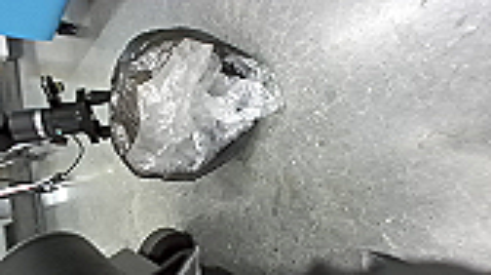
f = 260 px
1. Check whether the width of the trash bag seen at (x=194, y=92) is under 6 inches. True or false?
False
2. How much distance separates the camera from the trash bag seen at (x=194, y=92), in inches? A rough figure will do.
16 inches
